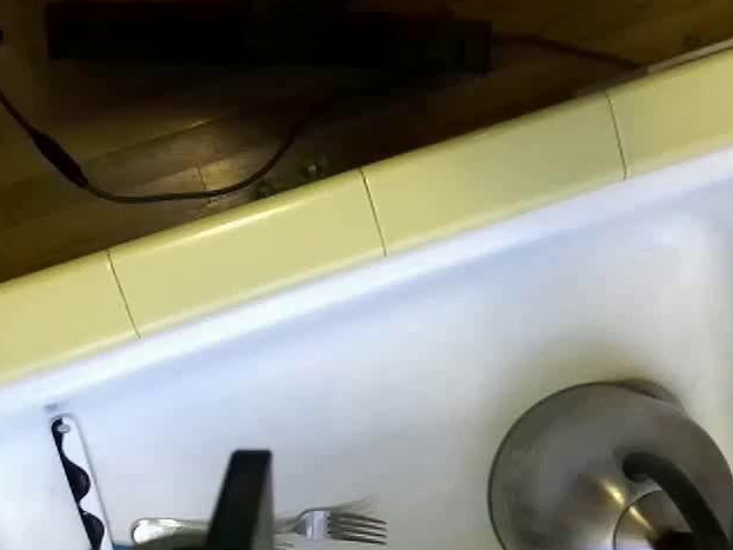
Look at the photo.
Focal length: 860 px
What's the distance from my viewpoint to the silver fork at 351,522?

74.1 cm

